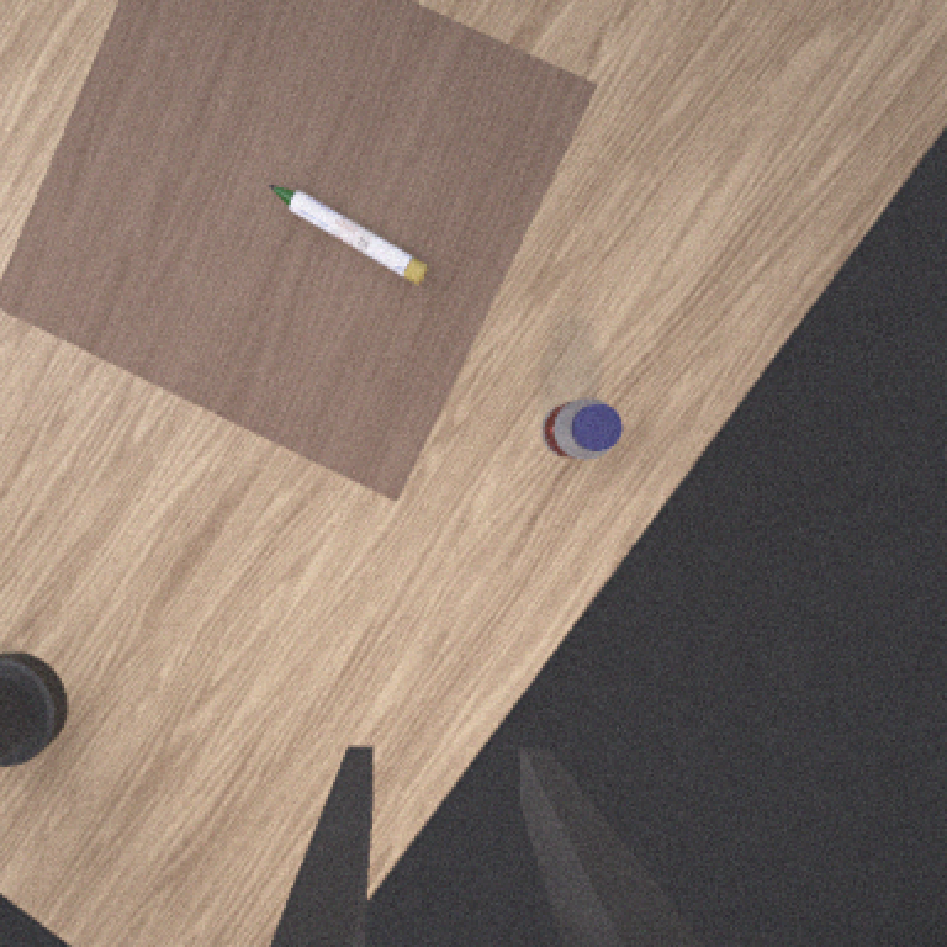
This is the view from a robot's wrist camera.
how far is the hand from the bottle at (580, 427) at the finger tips About 0.316 m
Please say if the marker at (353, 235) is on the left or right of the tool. Left
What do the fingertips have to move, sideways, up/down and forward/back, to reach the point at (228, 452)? 0.149 m left, then 0.063 m up, then 0.400 m forward
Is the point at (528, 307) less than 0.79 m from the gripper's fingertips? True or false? True
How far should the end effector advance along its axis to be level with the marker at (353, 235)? About 0.374 m
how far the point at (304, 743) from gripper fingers About 0.445 m
